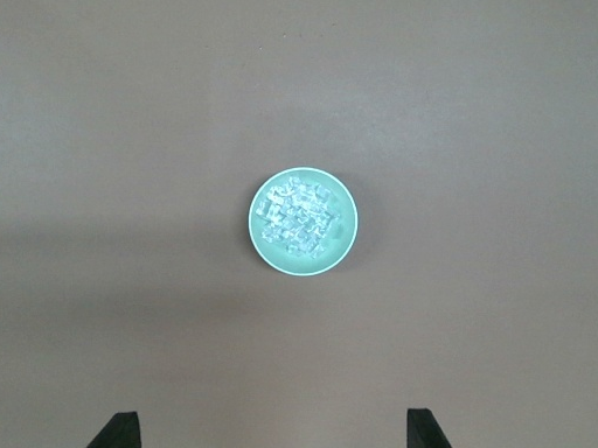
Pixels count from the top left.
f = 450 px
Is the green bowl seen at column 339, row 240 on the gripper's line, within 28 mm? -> nope
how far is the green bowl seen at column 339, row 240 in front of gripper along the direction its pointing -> about 0.427 m
